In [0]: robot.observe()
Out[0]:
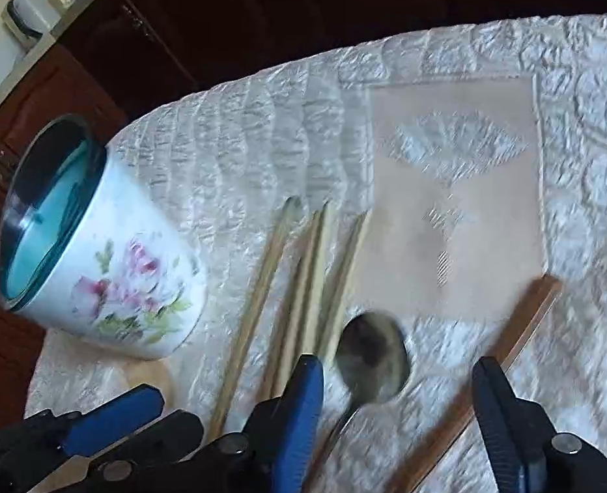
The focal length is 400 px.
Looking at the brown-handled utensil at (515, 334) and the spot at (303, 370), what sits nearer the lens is the spot at (303, 370).
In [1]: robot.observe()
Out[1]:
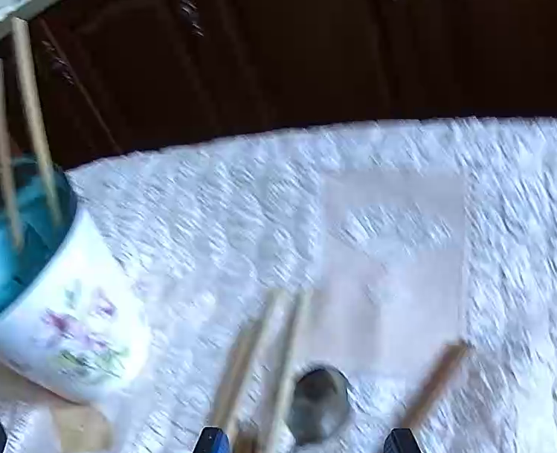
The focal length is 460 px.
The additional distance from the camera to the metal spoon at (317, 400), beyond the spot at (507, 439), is 36 millimetres.
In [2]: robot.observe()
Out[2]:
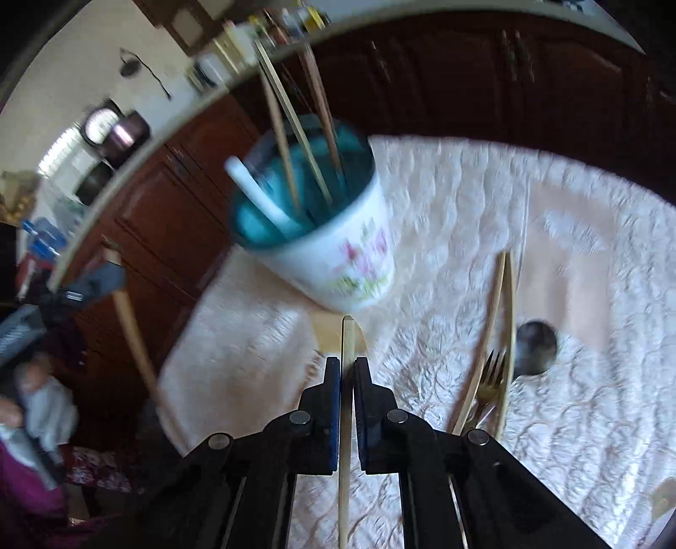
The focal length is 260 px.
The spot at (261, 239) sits 178 millimetres from the camera.
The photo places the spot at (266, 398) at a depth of 215 millimetres.
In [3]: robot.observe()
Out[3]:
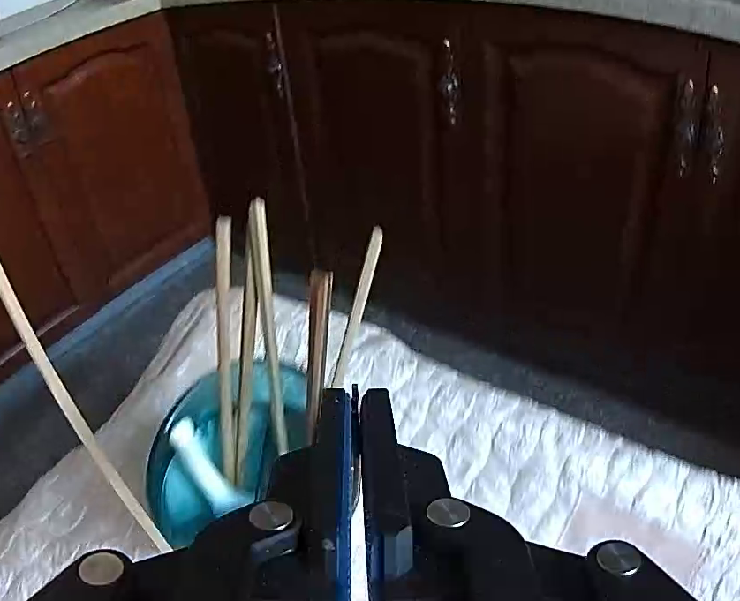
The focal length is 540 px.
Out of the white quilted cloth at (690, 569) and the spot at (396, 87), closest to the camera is the white quilted cloth at (690, 569).
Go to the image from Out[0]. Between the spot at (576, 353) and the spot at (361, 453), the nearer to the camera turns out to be the spot at (576, 353).
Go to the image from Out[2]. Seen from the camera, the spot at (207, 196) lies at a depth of 1001 millimetres.
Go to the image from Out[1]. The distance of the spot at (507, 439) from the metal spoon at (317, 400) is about 98 millimetres.
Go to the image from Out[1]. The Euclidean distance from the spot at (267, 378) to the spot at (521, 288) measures 157 millimetres.
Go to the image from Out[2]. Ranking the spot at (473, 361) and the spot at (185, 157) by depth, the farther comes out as the spot at (185, 157).
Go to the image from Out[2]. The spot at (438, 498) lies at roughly 44 millimetres from the camera.
